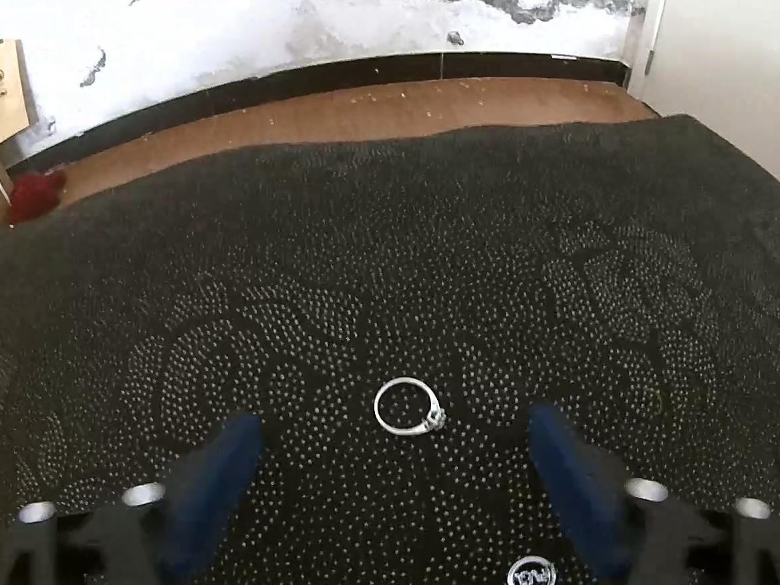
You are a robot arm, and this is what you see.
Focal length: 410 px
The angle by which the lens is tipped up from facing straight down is 39 deg.
